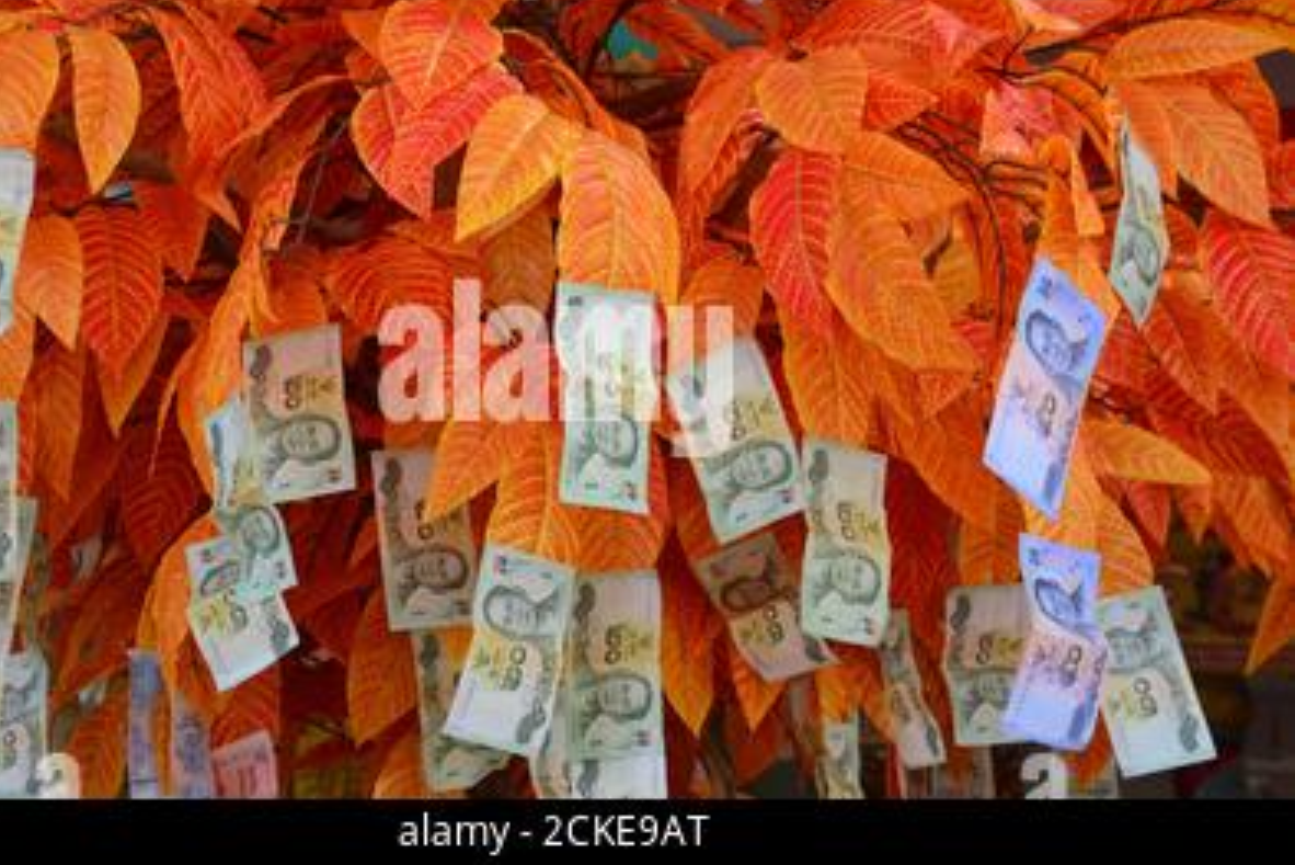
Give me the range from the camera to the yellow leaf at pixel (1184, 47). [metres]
~2.52 meters.
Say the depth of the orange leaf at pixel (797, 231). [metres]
~2.37 meters.
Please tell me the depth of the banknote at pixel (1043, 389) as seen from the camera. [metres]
~2.32 meters.
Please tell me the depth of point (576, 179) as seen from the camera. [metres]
~2.33 meters.
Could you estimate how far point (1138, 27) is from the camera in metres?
~2.57 meters.
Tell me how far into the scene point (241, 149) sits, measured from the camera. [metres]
~2.54 meters.
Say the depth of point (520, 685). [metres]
~2.34 meters.
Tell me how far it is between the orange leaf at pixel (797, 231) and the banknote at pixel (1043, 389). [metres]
~0.19 meters.
